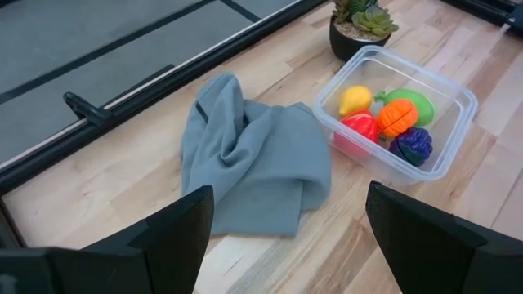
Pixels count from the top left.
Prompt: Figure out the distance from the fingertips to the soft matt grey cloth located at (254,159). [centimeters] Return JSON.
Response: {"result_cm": 18.7}

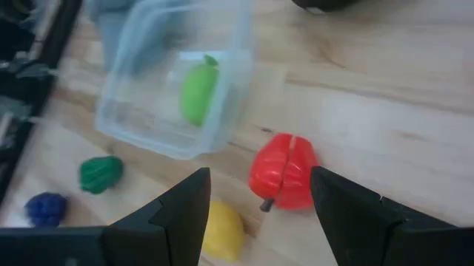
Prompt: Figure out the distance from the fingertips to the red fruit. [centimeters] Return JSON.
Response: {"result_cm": 7.5}

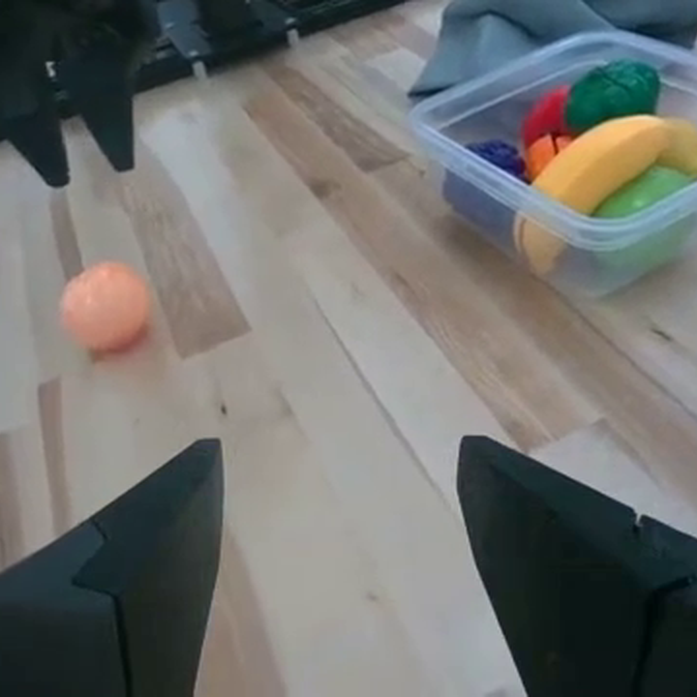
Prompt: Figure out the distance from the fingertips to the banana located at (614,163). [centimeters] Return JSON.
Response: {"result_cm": 29.3}

